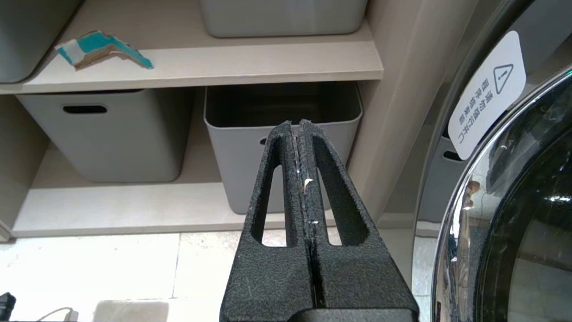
- Can you tell me whether point [507, 21] or point [446, 152] is closer to the camera?
(1) point [507, 21]
(2) point [446, 152]
- 1
- please estimate depth for point [125, 50]
(1) 11 in
(2) 4 in
(3) 19 in
(4) 7 in
- 3
- I'd like to know how much farther point [242, 17] is than point [474, 281] from where the camera is.
(1) 2 in
(2) 7 in
(3) 1 in
(4) 3 in
- 2
- Which is farther out, point [94, 206] or point [571, 113]?
(1) point [571, 113]
(2) point [94, 206]
- 2
- How far are point [571, 113] and point [125, 50] from each other?
(1) 19 in
(2) 31 in
- 1
- What's the as-the-crow-flies distance from point [94, 206] to point [474, 281]?
(1) 273 in
(2) 131 in
(3) 63 in
(4) 30 in
- 4
